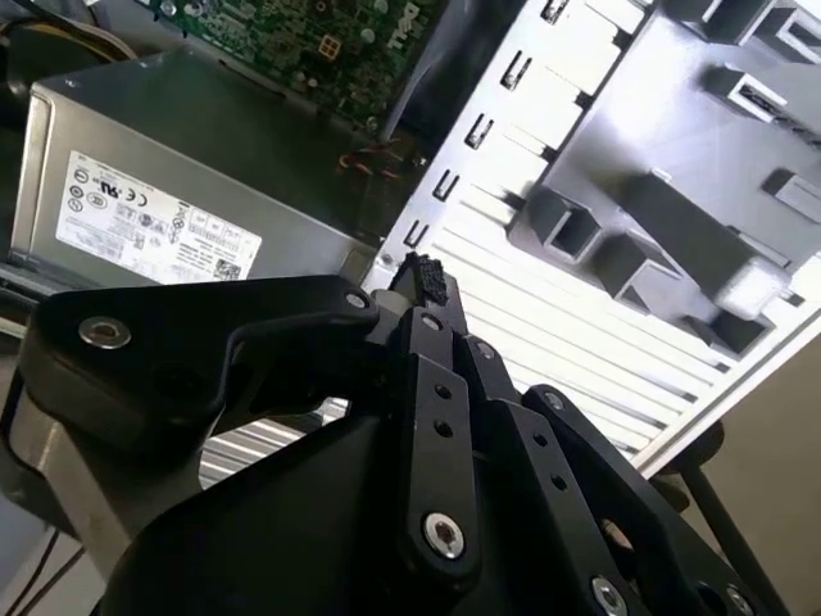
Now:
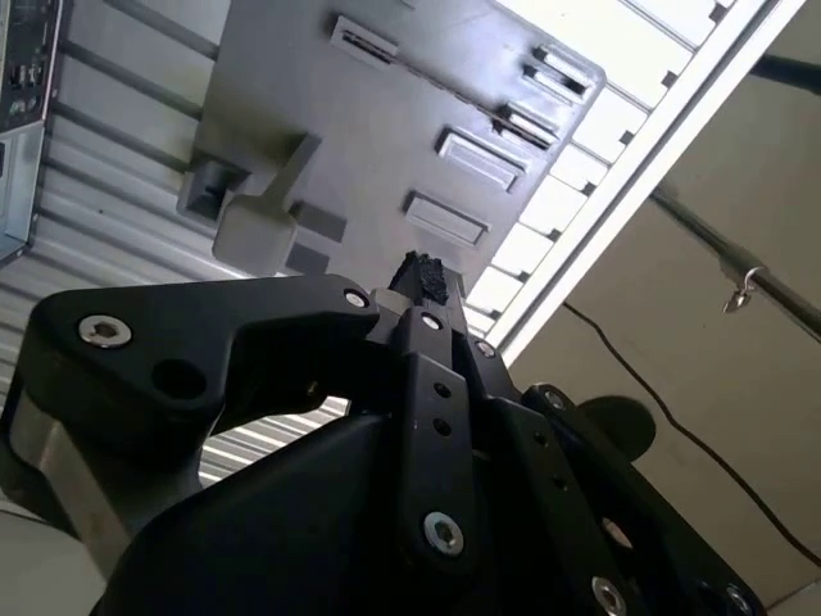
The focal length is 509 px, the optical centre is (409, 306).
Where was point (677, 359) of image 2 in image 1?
hidden
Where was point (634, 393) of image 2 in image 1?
hidden
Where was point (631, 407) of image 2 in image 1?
hidden
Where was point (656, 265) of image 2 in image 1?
hidden
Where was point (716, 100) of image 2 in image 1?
out of view
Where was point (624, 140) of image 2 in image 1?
out of view
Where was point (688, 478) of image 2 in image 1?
[750, 481]
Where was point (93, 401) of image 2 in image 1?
on the gripper
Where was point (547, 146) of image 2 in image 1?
out of view
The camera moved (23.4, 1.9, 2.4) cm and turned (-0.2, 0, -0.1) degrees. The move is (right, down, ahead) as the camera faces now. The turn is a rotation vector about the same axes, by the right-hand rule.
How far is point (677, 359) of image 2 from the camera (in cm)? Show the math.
Same point in image 1: hidden, so can't triangulate
Estimated depth ≈ 147.5 cm
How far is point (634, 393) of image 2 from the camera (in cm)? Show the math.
Same point in image 1: hidden, so can't triangulate
Estimated depth ≈ 154.5 cm
